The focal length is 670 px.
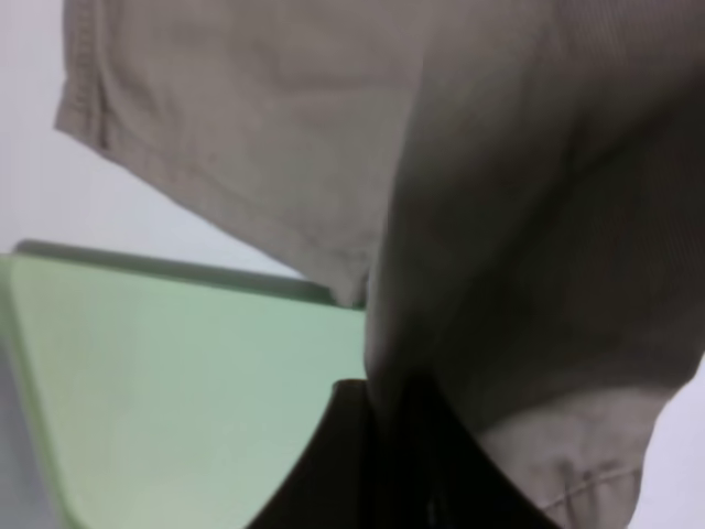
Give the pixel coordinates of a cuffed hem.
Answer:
[606, 503]

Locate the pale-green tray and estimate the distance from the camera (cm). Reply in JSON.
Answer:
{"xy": [165, 386], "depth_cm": 48.1}

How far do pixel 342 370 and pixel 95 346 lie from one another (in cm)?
21.8

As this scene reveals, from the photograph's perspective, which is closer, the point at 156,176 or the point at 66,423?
the point at 156,176

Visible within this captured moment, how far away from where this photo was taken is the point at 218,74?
35.8 centimetres

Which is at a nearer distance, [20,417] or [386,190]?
[386,190]

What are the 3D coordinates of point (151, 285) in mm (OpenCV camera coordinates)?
(-135, 17, 453)

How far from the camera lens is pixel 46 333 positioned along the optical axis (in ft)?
1.748

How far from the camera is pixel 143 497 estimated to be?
542mm

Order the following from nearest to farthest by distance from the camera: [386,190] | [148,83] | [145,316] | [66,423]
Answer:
[386,190], [148,83], [145,316], [66,423]

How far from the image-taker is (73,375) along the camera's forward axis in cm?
53.4

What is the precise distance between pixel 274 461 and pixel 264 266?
0.459ft

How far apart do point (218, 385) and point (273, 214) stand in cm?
14.4

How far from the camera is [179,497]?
20.38 inches

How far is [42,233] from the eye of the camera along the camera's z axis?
49.3cm

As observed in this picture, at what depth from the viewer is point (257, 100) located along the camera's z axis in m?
0.351

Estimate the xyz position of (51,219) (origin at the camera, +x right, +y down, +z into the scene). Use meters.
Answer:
(-0.214, -0.030, 0.483)

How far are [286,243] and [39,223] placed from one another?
0.729 feet

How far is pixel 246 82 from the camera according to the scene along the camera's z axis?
1.149 ft
